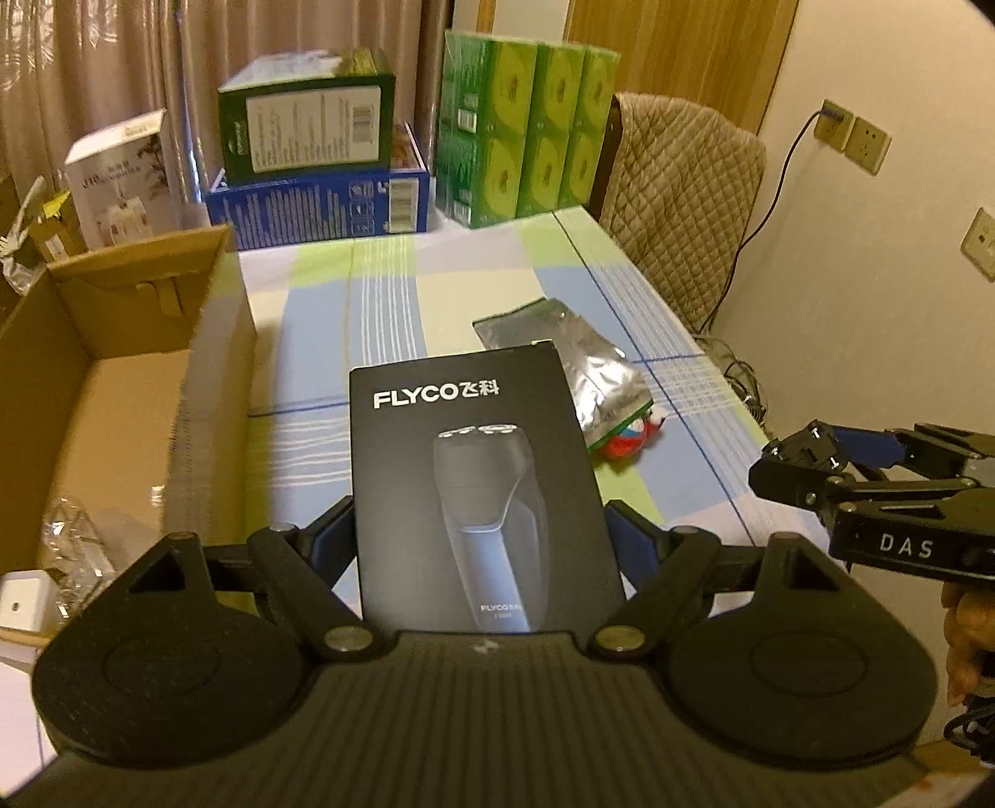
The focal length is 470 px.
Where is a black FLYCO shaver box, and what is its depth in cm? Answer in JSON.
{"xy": [482, 528], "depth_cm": 12.7}
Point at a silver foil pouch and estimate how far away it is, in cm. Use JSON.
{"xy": [609, 388], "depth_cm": 35.2}
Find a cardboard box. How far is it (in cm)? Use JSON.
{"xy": [295, 113], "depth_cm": 41.1}
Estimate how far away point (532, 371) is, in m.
0.15
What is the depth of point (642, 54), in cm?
60.4
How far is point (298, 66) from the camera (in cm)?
43.7
